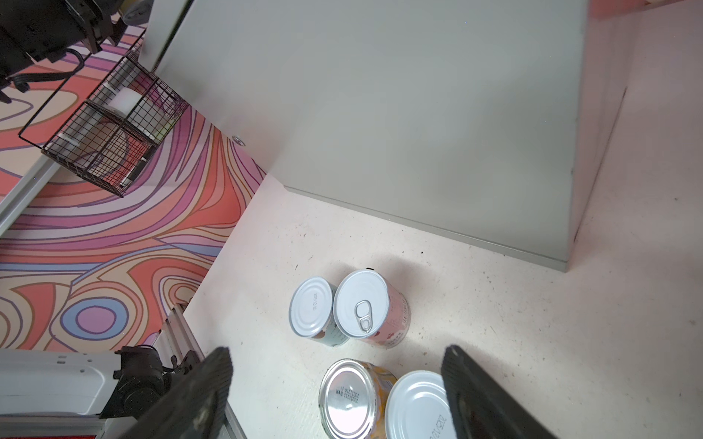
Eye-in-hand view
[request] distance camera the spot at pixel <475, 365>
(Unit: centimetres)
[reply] 8.2 cm.
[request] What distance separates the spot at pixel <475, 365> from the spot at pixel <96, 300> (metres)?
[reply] 0.802 m.
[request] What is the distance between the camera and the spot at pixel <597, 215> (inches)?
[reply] 10.5 in.
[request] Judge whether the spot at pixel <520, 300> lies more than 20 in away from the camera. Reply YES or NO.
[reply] NO.
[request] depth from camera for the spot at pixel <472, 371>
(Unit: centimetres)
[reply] 8.0 cm.
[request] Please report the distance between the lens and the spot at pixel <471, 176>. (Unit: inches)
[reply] 8.0 in.
